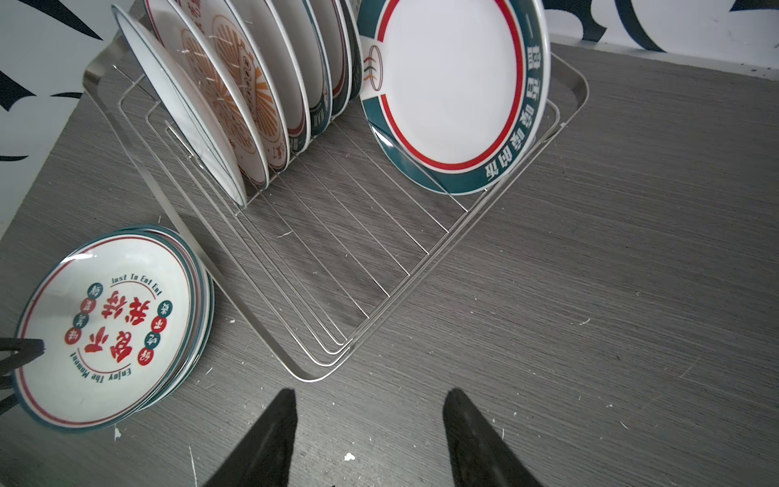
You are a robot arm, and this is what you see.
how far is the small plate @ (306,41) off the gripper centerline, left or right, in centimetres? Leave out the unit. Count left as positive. +5.2
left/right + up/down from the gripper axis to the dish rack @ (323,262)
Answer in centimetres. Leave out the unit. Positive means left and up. (+5.7, -7.8)
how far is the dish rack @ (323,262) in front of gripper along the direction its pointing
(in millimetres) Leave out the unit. 225
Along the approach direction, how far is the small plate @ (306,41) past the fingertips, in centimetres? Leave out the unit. 21.5
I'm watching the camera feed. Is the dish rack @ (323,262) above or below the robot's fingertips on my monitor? above
